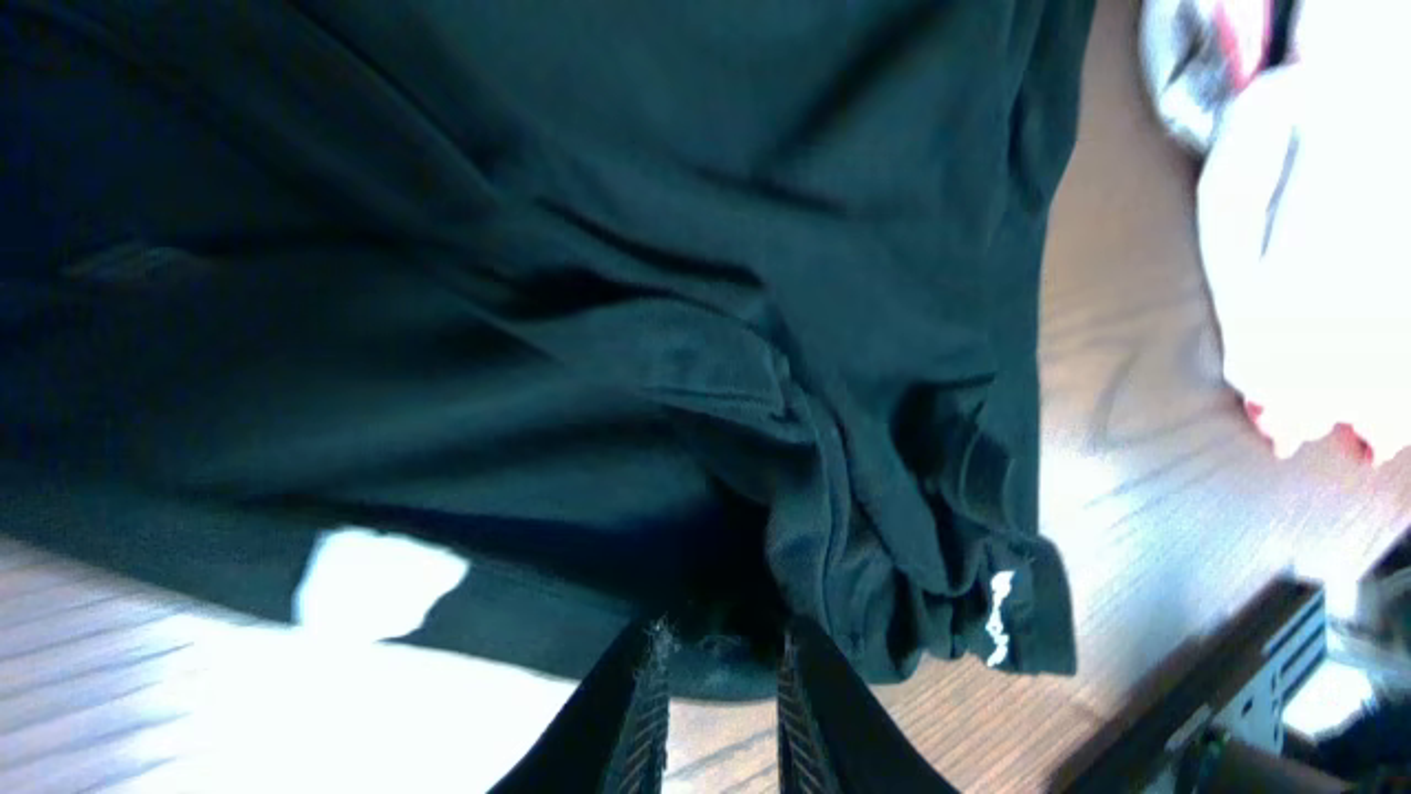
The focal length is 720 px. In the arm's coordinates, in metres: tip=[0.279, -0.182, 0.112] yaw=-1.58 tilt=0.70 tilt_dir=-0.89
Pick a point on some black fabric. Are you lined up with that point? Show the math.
Black fabric: pixel (541, 276)
Going straight down, the gripper lands at: (485, 519)
Error right in the picture ≈ 0.013 m
Error up in the picture ≈ 0.062 m
Picture right, in the arm's axes = (cos(yaw), sin(yaw)) = (cos(-1.58), sin(-1.58)) = (-0.009, -1.000)
Picture up, in the arm's axes = (-sin(yaw), cos(yaw)) = (1.000, -0.009)
Move = error right × picture right + error up × picture up = 0.013 × (-0.009, -1.000) + 0.062 × (1.000, -0.009) = (0.062, -0.014) m
Goal = tip + move = (0.279, -0.182) + (0.062, -0.014) = (0.341, -0.196) m
Length of the move = √(0.062² + (-0.014)²) = 0.064 m
Lined up (within 0.02 m)? 0.064 ≥ 0.02, so no
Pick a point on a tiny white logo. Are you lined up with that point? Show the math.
Tiny white logo: pixel (1002, 581)
Going straight down, the gripper lands at: (485, 519)
Error right in the picture ≈ 0.200 m
Error up in the picture ≈ -0.043 m
Picture right, in the arm's axes = (cos(yaw), sin(yaw)) = (cos(-1.58), sin(-1.58)) = (-0.009, -1.000)
Picture up, in the arm's axes = (-sin(yaw), cos(yaw)) = (1.000, -0.009)
Move = error right × picture right + error up × picture up = 0.200 × (-0.009, -1.000) + (-0.043) × (1.000, -0.009) = (-0.045, -0.200) m
Goal = tip + move = (0.279, -0.182) + (-0.045, -0.200) = (0.234, -0.382) m
Length of the move = √((-0.045)² + (-0.200)²) = 0.205 m
Lined up (within 0.02 m)? 0.205 ≥ 0.02, so no
